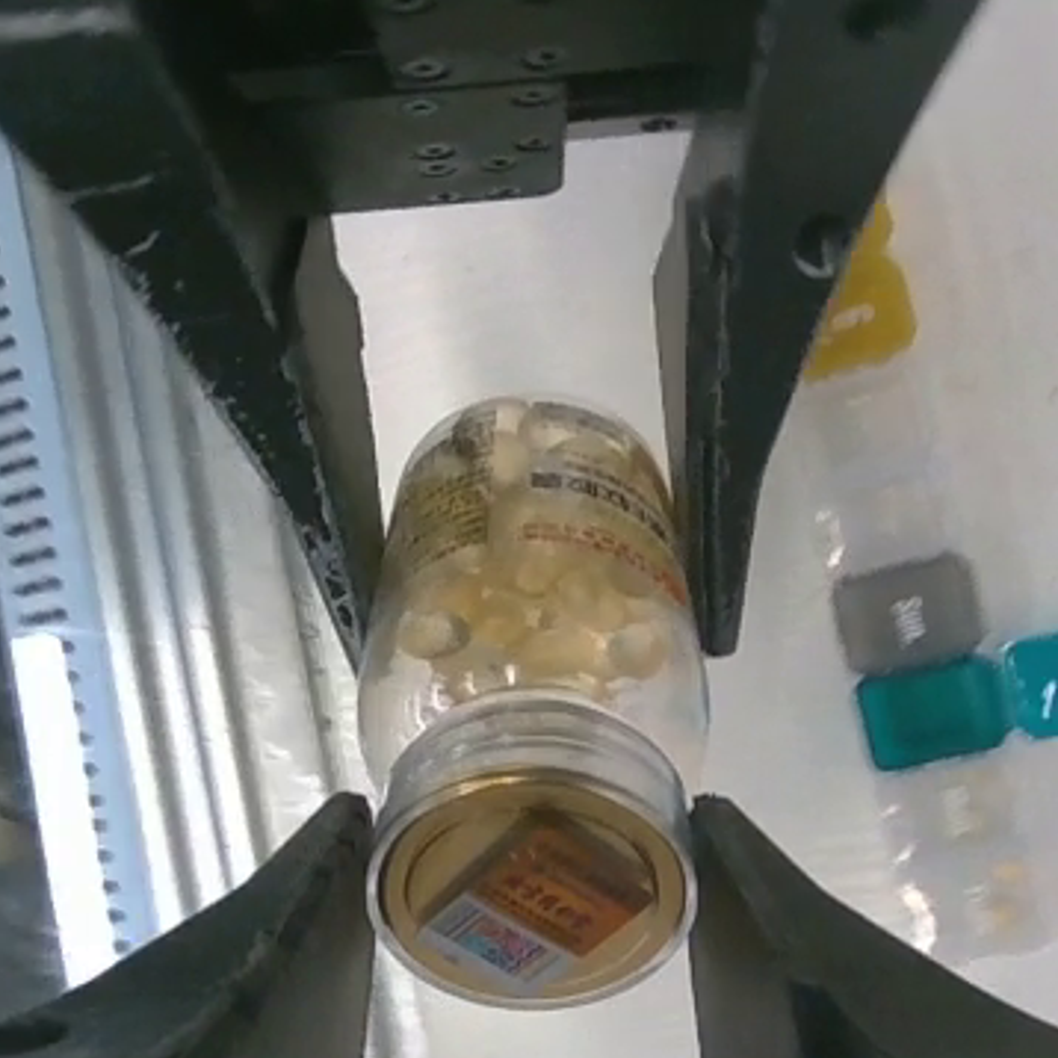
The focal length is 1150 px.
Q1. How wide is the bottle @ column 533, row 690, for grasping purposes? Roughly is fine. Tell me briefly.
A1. 48 mm

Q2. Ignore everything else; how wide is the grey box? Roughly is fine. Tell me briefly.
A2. roughly 38 mm

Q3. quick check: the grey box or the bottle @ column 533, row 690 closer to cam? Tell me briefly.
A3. the bottle

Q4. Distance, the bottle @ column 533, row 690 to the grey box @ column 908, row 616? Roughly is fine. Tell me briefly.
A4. About 211 mm apart.

